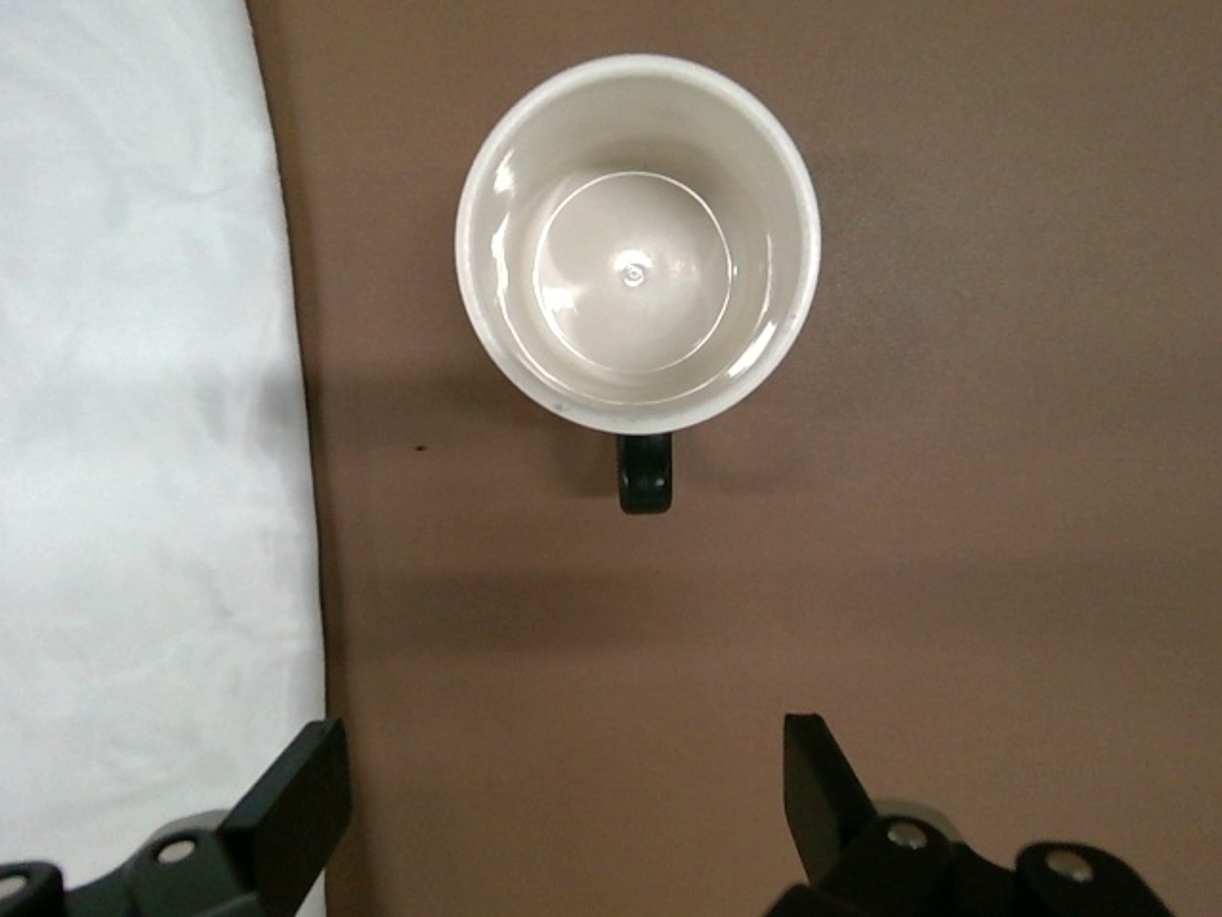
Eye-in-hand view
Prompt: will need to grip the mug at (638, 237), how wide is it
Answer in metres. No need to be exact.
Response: 0.09 metres

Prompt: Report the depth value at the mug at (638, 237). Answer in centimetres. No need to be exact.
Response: 26 centimetres

